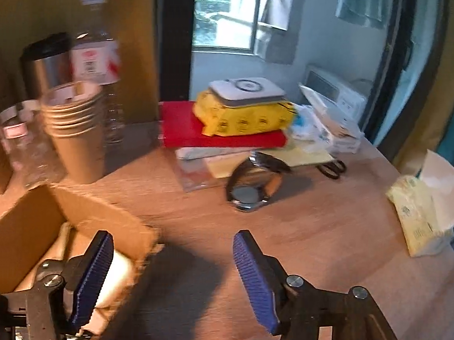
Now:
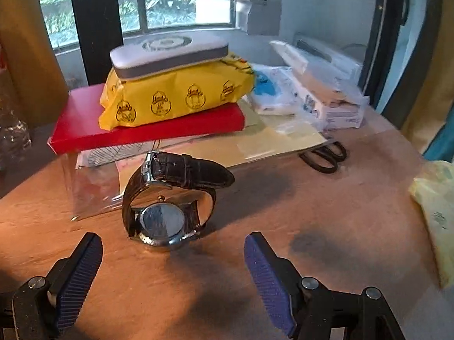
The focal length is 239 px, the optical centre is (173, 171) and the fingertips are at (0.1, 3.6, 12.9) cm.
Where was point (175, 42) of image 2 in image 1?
[255, 87]
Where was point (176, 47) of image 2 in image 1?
[256, 91]
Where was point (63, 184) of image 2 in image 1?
[167, 168]
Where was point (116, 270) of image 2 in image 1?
[219, 222]
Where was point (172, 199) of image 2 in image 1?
[248, 183]
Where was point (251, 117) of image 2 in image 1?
[288, 139]
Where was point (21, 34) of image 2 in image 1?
[136, 46]
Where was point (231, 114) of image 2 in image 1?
[279, 136]
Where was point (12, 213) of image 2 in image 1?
[122, 186]
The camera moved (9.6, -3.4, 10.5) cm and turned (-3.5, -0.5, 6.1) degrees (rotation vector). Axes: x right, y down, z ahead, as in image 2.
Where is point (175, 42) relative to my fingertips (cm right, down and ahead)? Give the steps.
In image 1: (255, 87)
Lens distortion: too large to triangulate
Depth by eye ≈ 18.2 cm
Right of the camera ≈ 0.2 cm
Down from the camera ≈ -11.0 cm
From the fingertips = (right, down, depth) - fingertips = (0.2, -11.0, 18.2) - (0.1, 3.6, 12.9) = (0.1, -14.6, 5.3) cm
Would closing now pinch that exact spot? no
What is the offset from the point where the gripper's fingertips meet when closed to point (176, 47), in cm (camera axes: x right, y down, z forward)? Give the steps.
In image 1: (256, 91)
Lens distortion: too large to triangulate
Depth by eye ≈ 17.3 cm
Right of the camera ≈ 0.3 cm
Down from the camera ≈ -9.9 cm
From the fingertips = (right, down, depth) - fingertips = (0.3, -9.9, 17.3) - (0.1, 3.6, 12.9) = (0.2, -13.5, 4.4) cm
Would closing now pinch that exact spot? no
